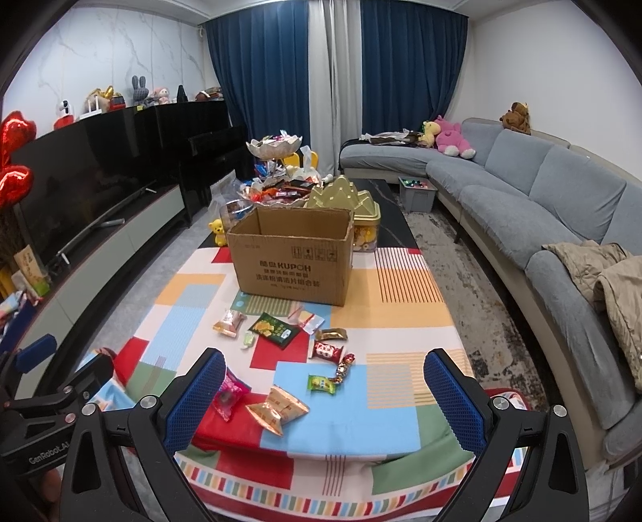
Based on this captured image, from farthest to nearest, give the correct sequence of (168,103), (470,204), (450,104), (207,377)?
(450,104) > (168,103) > (470,204) > (207,377)

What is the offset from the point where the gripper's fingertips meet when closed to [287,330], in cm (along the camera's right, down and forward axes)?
(-6.8, 6.2, 31.1)

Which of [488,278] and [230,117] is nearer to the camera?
[488,278]

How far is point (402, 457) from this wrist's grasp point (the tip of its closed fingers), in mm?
273

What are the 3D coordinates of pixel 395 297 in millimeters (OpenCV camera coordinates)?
(152, 46, 518)

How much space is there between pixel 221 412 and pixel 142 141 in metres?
2.130

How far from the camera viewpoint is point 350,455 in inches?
10.58

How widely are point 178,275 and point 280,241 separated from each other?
0.389 m

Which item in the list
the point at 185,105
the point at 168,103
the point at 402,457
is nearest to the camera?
the point at 402,457

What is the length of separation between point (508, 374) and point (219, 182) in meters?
1.263

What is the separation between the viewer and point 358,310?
0.492 metres

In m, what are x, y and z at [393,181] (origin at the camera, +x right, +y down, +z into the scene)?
(0.592, -0.815, 1.965)

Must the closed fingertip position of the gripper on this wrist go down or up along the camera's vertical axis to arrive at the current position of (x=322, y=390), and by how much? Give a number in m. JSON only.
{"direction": "down", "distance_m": 0.140}

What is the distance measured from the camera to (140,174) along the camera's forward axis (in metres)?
1.448

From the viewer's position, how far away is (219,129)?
2.329 metres

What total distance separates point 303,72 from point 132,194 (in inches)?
82.20

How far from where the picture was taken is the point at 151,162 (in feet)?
4.982

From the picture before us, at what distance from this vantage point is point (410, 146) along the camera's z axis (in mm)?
2060

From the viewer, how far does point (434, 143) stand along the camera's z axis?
2199 mm

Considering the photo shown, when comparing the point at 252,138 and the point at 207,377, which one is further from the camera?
the point at 252,138

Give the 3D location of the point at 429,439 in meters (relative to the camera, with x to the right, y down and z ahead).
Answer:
(0.150, 0.231, 0.273)

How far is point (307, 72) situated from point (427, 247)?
2.248 meters

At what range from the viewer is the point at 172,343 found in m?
0.426

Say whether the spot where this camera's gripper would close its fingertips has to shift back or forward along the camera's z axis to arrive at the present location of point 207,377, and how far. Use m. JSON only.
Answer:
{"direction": "back", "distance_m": 0.039}

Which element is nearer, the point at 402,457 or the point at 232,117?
the point at 402,457

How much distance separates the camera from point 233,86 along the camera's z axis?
2098 mm

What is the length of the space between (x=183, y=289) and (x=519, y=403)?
0.733 metres
